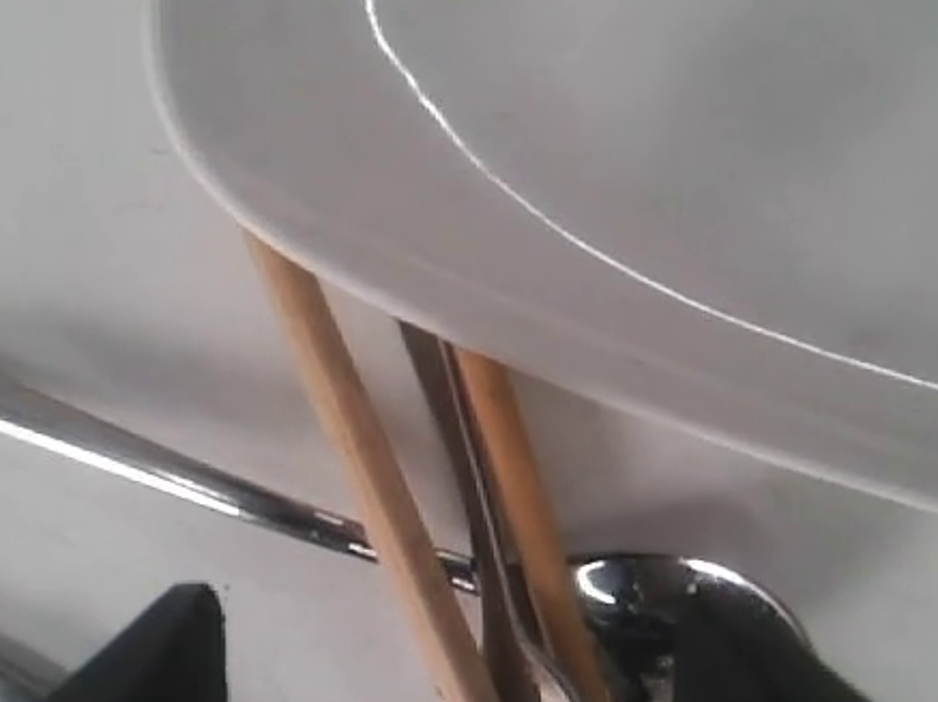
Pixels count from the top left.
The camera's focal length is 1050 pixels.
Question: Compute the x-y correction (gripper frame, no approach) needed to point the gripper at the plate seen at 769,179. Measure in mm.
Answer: Right: 53 millimeters, up: 41 millimeters.

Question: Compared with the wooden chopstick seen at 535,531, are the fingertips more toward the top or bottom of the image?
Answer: Bottom.

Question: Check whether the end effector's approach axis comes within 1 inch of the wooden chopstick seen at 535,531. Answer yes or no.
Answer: Yes.

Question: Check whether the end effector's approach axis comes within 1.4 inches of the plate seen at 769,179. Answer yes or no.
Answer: No.

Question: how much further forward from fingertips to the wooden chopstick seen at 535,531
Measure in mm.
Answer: 42 millimeters.

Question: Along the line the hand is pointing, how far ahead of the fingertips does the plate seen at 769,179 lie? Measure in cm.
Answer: 7.3 centimeters.

